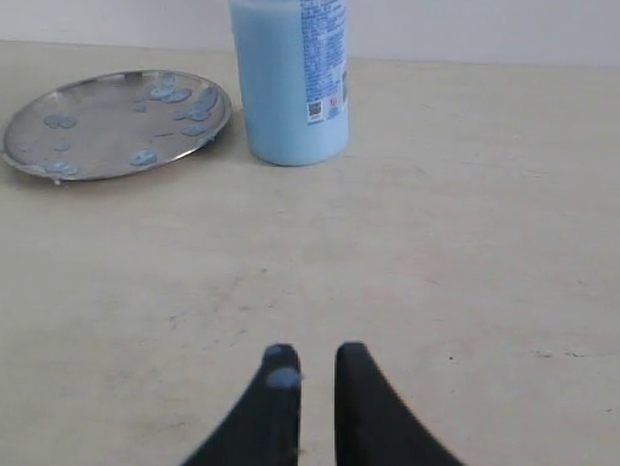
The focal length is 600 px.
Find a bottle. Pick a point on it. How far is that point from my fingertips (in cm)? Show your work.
Where the fingertips would meet: at (320, 384), depth ≈ 12.0 cm
Bottle: at (293, 76), depth ≈ 44.4 cm
Forward = object depth − fingertip depth = 44.4 − 12.0 = 32.4 cm
Right of the fingertips ≈ -2.1 cm
Down from the fingertips ≈ -14.0 cm
Distance = √(forward² + right² + down²) = √(32.4² + (-2.1)² + (-14.0)²) = 35.4 cm
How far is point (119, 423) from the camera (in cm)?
30.7
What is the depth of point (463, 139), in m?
0.512
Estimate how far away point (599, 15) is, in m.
0.576
